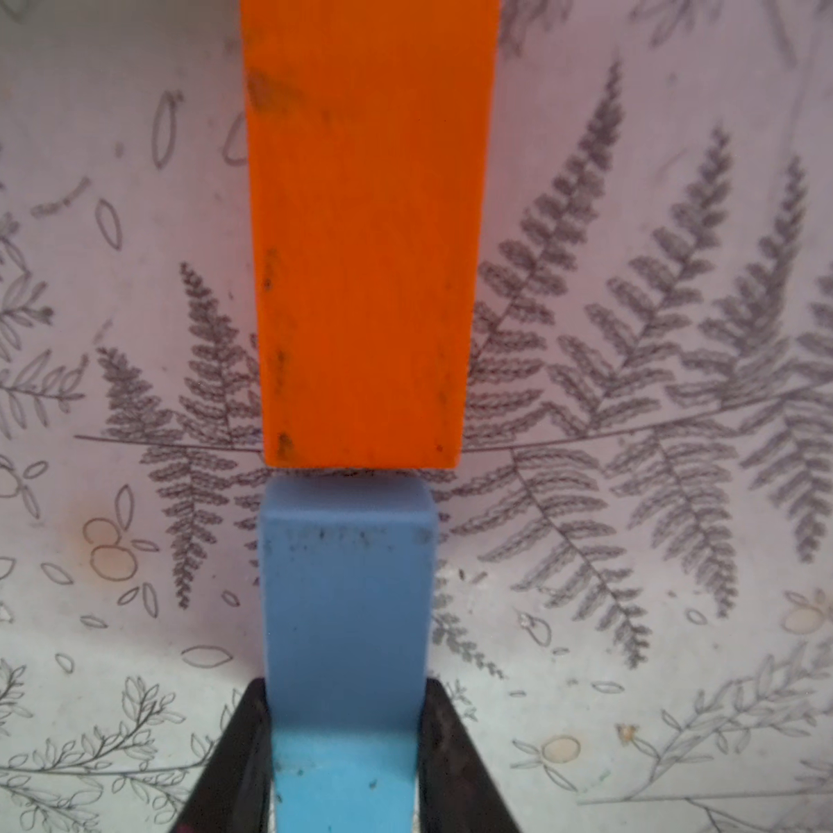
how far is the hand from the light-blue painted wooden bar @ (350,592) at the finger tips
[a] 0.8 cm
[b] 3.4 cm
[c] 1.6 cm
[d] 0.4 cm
[b]

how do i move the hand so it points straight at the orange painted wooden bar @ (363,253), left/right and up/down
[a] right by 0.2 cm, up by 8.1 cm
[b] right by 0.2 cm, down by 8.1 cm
[a]

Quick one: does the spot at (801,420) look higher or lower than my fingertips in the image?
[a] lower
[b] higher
[b]

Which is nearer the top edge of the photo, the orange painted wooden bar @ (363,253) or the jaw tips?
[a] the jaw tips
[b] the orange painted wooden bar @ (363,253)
[b]

